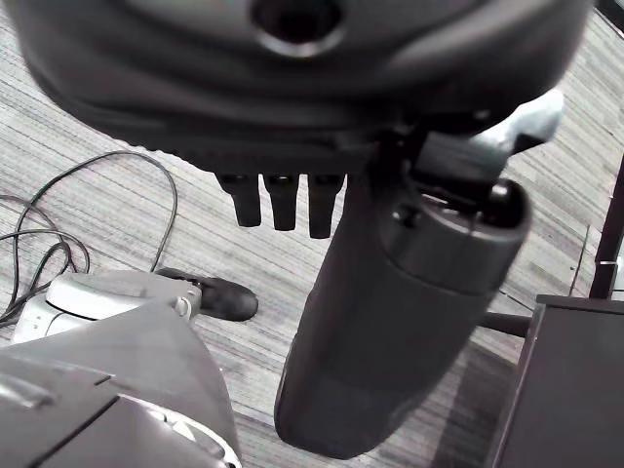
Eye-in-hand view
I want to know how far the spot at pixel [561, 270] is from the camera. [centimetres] It's roughly 85.1 centimetres from the lens.
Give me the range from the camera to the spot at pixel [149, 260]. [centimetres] 57.4 centimetres or so.
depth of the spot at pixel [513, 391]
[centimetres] The spot at pixel [513, 391] sits about 44.9 centimetres away.
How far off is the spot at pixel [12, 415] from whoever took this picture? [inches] Looks like 3.5 inches.
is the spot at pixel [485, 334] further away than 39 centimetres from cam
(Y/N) Y
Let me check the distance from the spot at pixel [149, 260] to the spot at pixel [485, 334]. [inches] 32.4 inches
